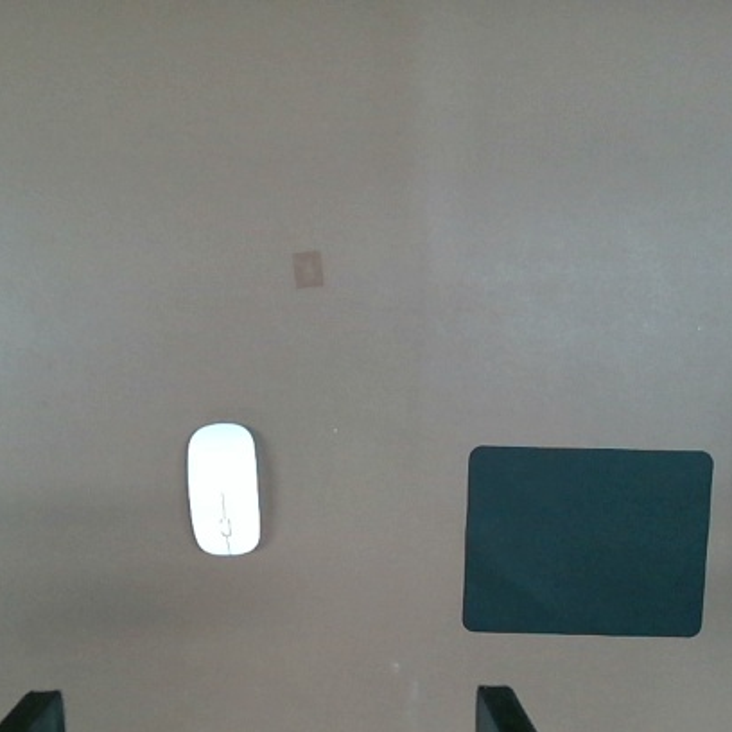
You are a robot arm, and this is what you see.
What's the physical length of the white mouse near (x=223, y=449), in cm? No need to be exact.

I'd guess 11 cm.

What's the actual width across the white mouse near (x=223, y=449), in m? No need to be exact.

Roughly 0.06 m.

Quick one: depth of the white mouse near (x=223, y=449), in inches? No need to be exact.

The camera is 23 in from the white mouse near (x=223, y=449).

